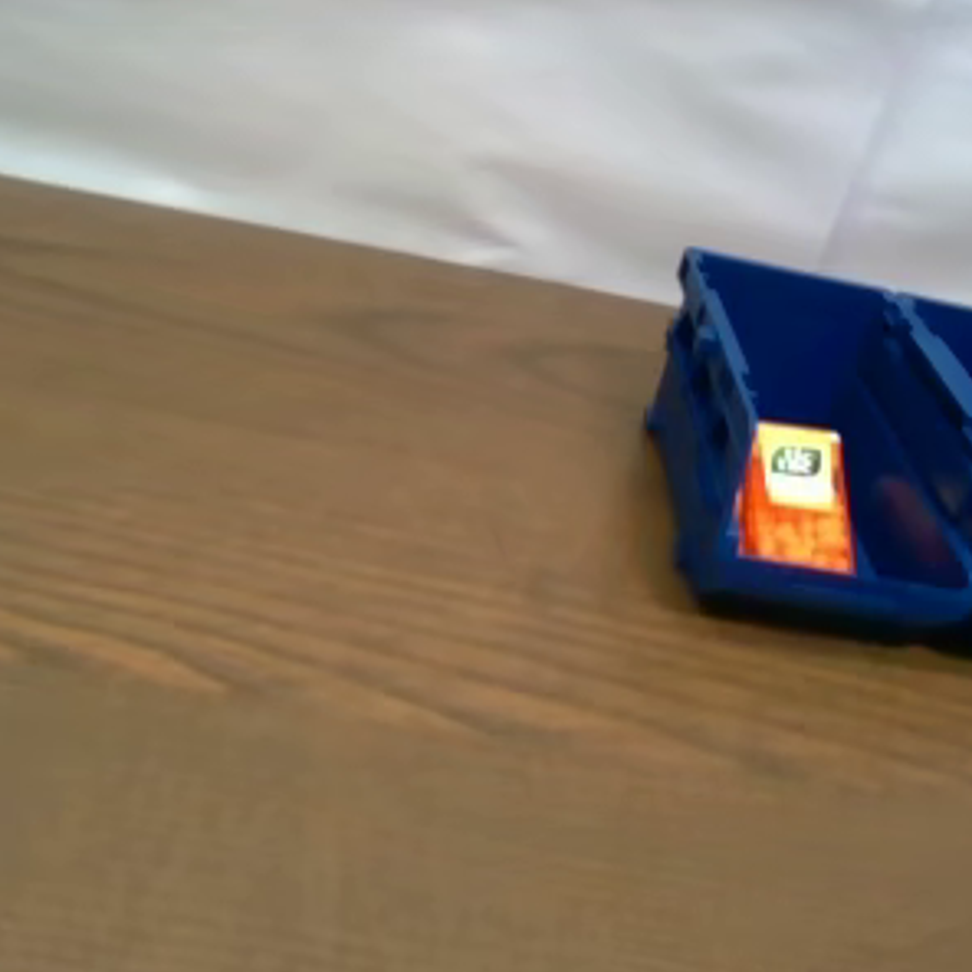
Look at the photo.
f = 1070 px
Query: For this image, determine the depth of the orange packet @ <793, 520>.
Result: 38.5cm
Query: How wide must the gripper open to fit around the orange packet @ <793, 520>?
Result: 3.9cm
